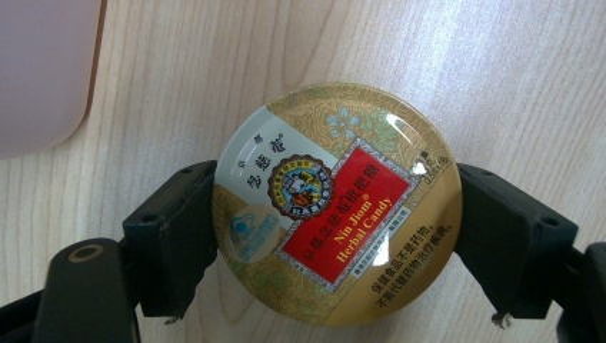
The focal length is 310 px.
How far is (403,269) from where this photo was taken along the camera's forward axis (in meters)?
0.078

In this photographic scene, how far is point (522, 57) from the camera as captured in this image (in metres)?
0.098

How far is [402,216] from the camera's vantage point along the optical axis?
2.98 inches

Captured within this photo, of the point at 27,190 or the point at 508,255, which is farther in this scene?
the point at 27,190

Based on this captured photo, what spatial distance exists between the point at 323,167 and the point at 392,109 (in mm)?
21

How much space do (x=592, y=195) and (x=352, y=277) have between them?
9.1 cm

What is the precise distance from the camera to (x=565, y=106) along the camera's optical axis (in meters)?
0.100

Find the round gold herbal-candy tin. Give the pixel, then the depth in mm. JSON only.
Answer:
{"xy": [336, 205], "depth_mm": 75}

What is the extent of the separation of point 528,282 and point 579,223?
0.202 feet

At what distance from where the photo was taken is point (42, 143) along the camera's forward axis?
0.316 ft

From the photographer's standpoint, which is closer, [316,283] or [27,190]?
[316,283]

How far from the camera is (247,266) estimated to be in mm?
79

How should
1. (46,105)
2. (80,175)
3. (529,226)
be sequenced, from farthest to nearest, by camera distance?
1. (80,175)
2. (46,105)
3. (529,226)

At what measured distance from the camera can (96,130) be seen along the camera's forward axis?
0.110 metres

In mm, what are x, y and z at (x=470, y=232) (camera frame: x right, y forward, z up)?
(44, 81, -16)

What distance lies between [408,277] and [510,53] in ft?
0.258

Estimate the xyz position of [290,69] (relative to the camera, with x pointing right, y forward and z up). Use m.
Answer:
(-0.004, 0.103, 0.034)

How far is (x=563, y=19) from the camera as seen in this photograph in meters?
0.096
